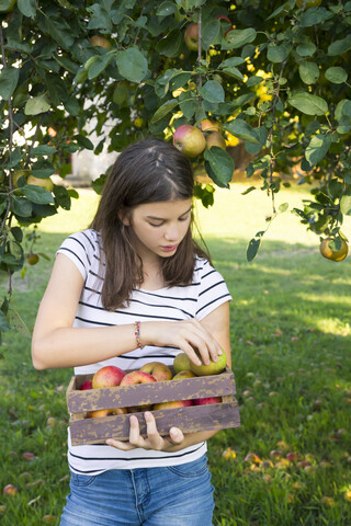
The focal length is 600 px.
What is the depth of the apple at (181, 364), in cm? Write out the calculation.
Endpoints: (181, 352), (181, 372)
Physical size ≈ 4.3 cm
Apparent size = 372 − 352 = 20 px
Depth = focal length × physical size / apparent size = 600 × 4.3 / 20 = 129.0 cm
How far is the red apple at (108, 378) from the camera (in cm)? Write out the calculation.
Endpoints: (92, 378), (125, 374)
Physical size ≈ 7.0 cm
Apparent size = √((125 − 92)² + (378 − 374)²) = 33 px
Depth = focal length × physical size / apparent size = 600 × 7.0 / 33 = 127.3 cm
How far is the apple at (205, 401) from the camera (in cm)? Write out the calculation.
Endpoints: (193, 402), (221, 399)
Physical size ≈ 5.9 cm
Apparent size = √((221 − 193)² + (402 − 399)²) = 28 px
Depth = focal length × physical size / apparent size = 600 × 5.9 / 28 = 126.4 cm
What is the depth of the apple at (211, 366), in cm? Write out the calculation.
Endpoints: (191, 370), (226, 360)
Physical size ≈ 7.8 cm
Apparent size = √((226 − 191)² + (370 − 360)²) = 36 px
Depth = focal length × physical size / apparent size = 600 × 7.8 / 36 = 130.0 cm
